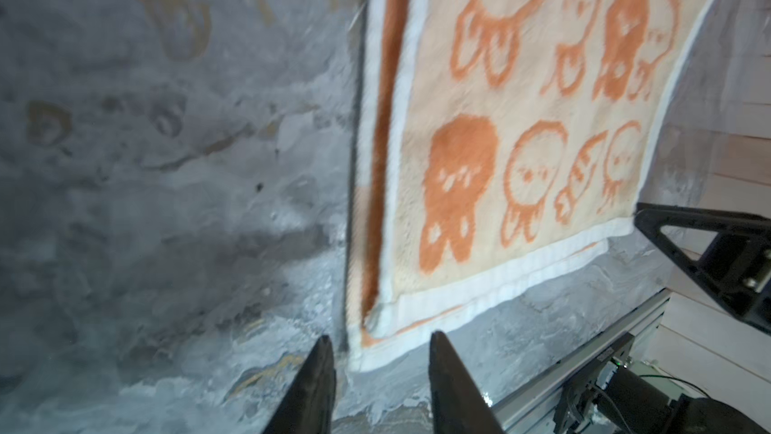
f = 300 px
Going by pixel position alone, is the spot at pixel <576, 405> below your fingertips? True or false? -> true
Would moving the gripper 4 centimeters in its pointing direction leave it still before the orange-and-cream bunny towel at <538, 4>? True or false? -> true
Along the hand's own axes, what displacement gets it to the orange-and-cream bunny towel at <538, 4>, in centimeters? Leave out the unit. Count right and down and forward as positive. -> [6.7, -9.1, 8.1]
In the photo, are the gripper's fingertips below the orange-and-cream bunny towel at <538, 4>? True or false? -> true
